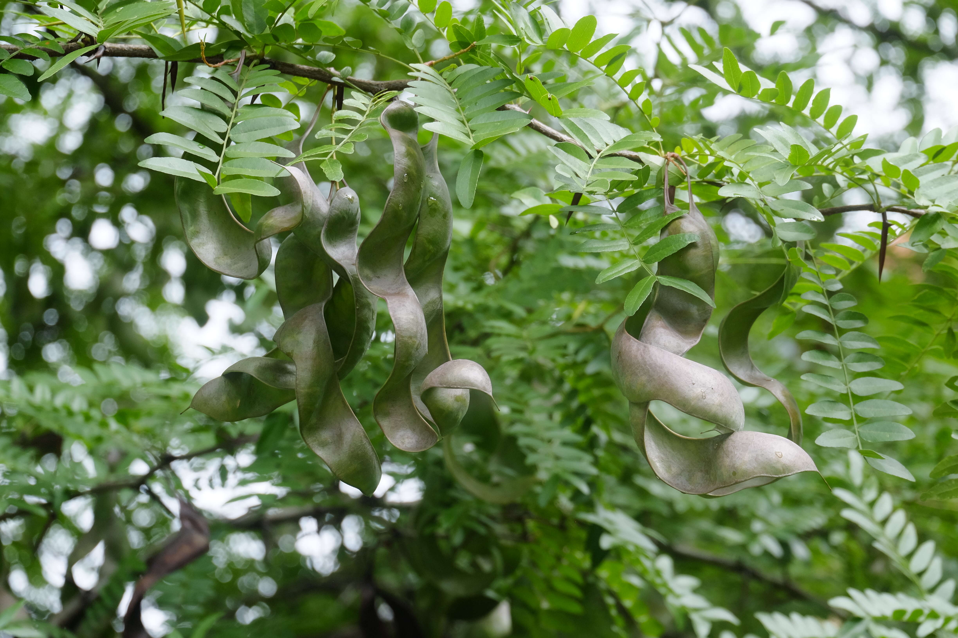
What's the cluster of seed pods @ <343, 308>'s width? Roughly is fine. About 148 millimetres.
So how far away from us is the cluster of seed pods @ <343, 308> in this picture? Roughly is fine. The depth is 582 millimetres.
